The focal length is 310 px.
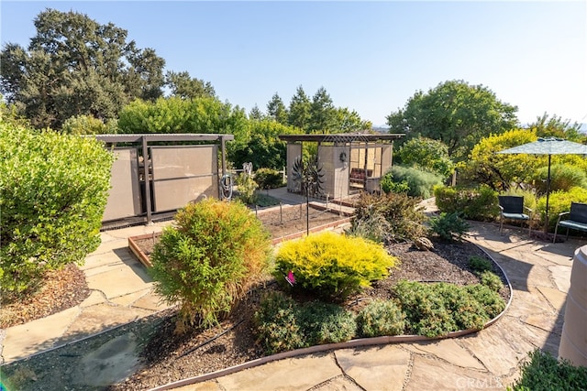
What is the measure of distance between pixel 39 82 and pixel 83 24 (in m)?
6.14

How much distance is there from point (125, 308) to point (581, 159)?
531 inches

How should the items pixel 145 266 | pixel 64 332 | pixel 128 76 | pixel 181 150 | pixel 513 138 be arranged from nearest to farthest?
pixel 64 332 → pixel 145 266 → pixel 181 150 → pixel 513 138 → pixel 128 76

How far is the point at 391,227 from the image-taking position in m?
5.78

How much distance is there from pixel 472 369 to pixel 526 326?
1.28 meters

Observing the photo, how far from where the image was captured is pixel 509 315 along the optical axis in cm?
374

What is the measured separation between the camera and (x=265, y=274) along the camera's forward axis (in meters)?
3.62

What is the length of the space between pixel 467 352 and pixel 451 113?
20.2 m

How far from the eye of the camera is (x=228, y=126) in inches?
577

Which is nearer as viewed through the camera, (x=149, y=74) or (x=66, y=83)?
(x=66, y=83)

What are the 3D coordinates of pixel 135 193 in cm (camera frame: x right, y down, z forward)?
(-403, -5, 791)

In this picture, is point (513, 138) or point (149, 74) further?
point (149, 74)

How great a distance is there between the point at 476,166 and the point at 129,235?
999 centimetres

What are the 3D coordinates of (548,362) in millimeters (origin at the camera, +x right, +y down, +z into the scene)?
(1586, 1036, 1928)

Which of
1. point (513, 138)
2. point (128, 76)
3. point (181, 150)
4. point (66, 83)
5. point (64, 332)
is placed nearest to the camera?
point (64, 332)

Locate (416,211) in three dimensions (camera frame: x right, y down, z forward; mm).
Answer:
(2440, 308, 6141)

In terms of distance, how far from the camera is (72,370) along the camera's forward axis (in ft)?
9.75

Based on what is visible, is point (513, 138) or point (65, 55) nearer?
point (513, 138)

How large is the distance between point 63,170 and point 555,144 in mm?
8799

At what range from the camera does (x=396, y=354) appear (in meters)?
3.00

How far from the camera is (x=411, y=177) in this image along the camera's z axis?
11.6 metres

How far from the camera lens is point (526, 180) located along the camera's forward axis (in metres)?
9.36

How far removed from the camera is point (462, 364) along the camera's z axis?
2863 millimetres
